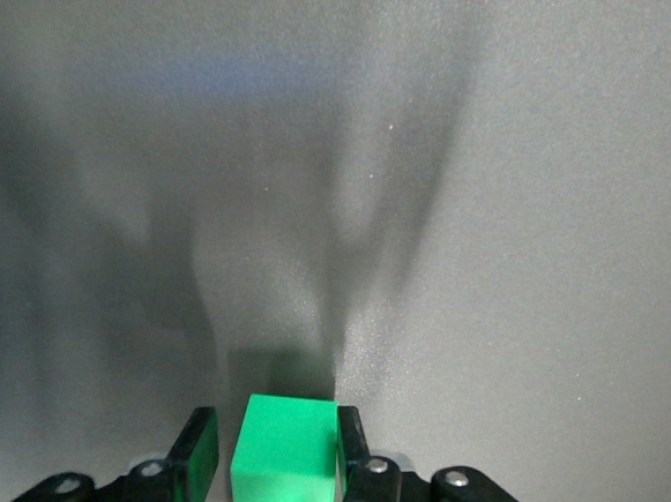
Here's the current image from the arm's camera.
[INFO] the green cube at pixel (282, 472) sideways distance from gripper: Right by 3 mm.
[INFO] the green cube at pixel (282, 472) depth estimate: 137 mm.
